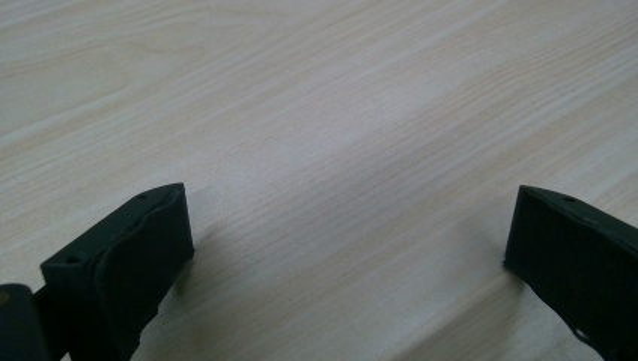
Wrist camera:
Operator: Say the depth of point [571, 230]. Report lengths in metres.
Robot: 0.07 metres.
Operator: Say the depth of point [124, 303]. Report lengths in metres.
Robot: 0.06 metres.
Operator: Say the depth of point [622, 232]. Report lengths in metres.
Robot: 0.06 metres.
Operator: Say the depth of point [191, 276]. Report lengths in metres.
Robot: 0.10 metres.
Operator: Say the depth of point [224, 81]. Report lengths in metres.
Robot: 0.13 metres.
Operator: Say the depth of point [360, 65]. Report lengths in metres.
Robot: 0.13 metres.
